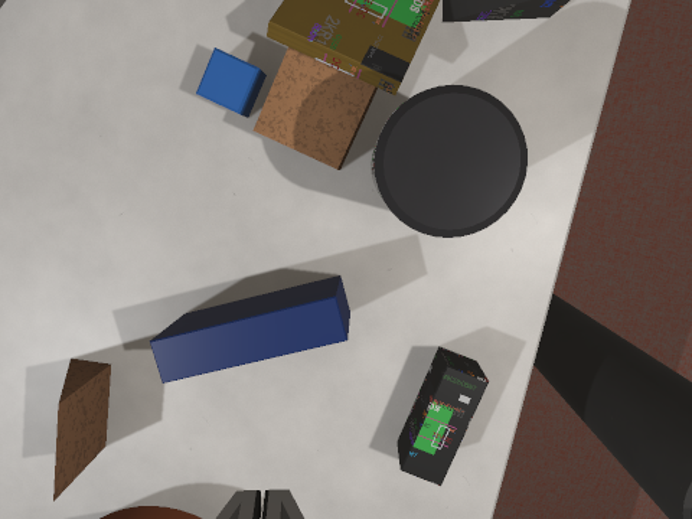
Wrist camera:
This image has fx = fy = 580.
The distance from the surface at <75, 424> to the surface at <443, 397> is 22.8 cm.
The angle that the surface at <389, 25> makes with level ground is 38°.
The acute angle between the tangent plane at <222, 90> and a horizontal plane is 0°.
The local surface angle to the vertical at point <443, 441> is 90°.
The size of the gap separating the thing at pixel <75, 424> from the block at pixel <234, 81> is 19.4 cm.
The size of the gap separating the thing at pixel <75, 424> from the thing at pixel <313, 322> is 6.2 cm.
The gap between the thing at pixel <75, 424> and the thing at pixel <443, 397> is 20.4 cm.
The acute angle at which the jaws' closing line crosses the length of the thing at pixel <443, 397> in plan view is 68°.
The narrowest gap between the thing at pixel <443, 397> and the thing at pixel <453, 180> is 8.6 cm.
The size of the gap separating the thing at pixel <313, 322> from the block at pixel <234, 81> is 11.3 cm.
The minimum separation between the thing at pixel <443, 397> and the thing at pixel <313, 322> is 6.2 cm.
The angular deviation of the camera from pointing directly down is 9°.
